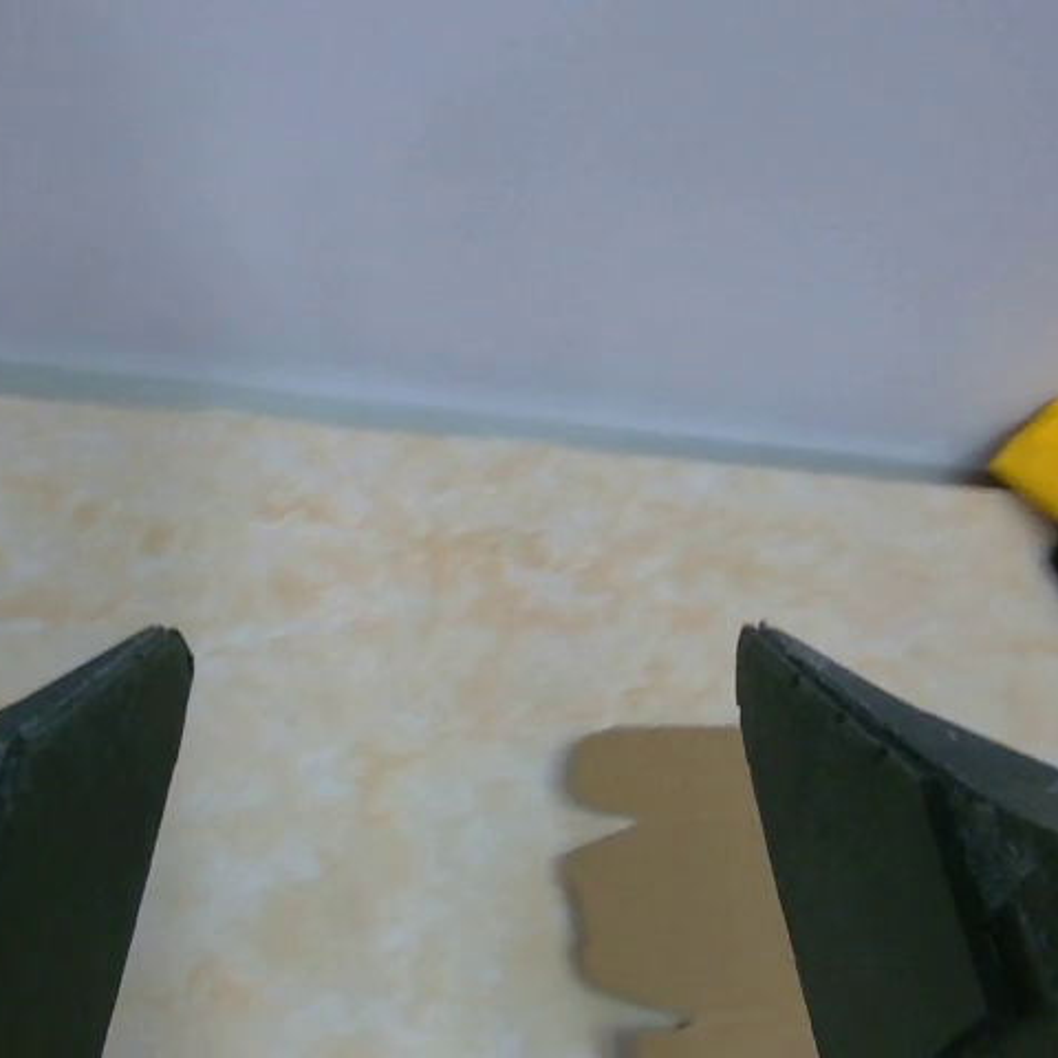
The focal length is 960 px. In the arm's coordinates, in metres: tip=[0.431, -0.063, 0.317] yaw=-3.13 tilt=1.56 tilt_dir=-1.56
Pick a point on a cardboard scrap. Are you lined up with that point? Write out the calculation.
Cardboard scrap: pixel (686, 948)
Where the gripper would land, going straight down: (263, 1043)
Offset right in the image ≈ 0.186 m
Offset up in the image ≈ 0.049 m
Image right, in the arm's axes = (cos(yaw), sin(yaw)) = (cos(-3.13), sin(-3.13)) = (-1.000, -0.012)
Image up, in the arm's axes = (-sin(yaw), cos(yaw)) = (0.012, -1.000)
Move = offset right × image right + offset up × image up = 0.186 × (-1.000, -0.012) + 0.049 × (0.012, -1.000) = (-0.185, -0.051) m
New position = tip + move = (0.431, -0.063) + (-0.185, -0.051) = (0.246, -0.114) m
Distance to move = √((-0.185)² + (-0.051)²) = 0.192 m
Lined up (within 0.02 m)? 0.192 ≥ 0.02, so no
